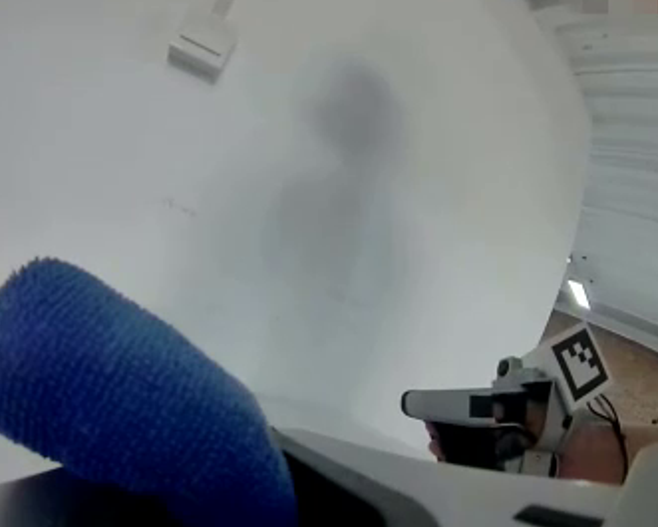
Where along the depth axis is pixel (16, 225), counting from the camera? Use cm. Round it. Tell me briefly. Pixel (16, 225) appears at a camera distance of 29 centimeters.
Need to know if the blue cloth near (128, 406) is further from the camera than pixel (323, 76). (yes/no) no
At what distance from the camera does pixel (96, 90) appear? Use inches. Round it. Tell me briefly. In camera coordinates, pixel (96, 90) has a depth of 13 inches.
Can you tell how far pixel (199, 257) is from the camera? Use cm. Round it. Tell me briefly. From the lens, pixel (199, 257) is about 47 centimeters away.
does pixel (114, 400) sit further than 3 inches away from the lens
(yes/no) no
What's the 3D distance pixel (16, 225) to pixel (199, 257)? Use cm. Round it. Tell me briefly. The direct distance between pixel (16, 225) and pixel (199, 257) works out to 31 centimeters.
